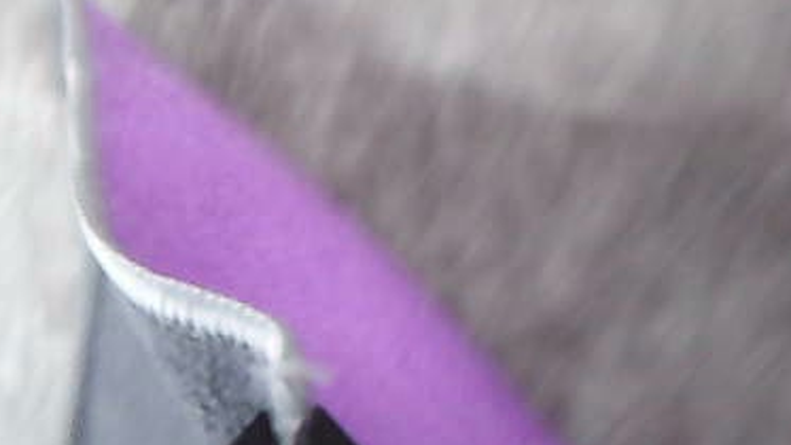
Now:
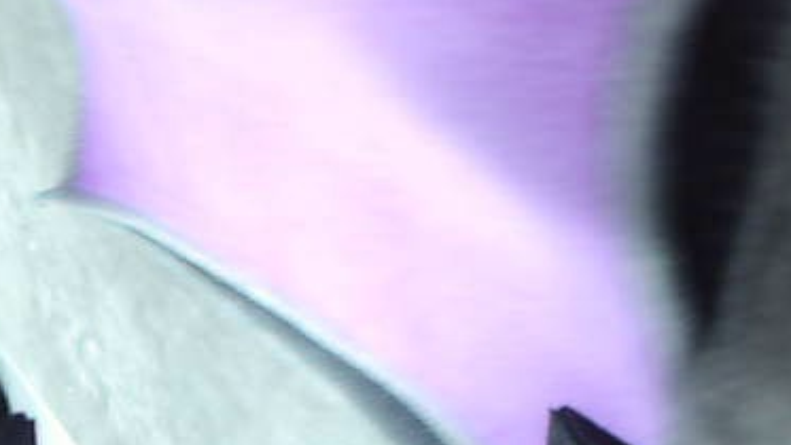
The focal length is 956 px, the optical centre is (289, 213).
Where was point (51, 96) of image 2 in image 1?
out of view
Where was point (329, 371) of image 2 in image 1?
out of view
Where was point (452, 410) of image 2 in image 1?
out of view
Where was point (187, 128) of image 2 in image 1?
out of view
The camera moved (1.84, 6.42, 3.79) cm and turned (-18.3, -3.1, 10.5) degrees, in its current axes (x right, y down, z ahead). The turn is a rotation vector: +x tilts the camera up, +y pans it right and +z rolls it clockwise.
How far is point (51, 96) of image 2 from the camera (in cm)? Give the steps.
Match in image 1: out of view, so can't triangulate
Depth by eye ≈ 37.4 cm
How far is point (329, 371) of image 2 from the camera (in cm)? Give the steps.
Match in image 1: out of view, so can't triangulate
Depth by eye ≈ 22.7 cm
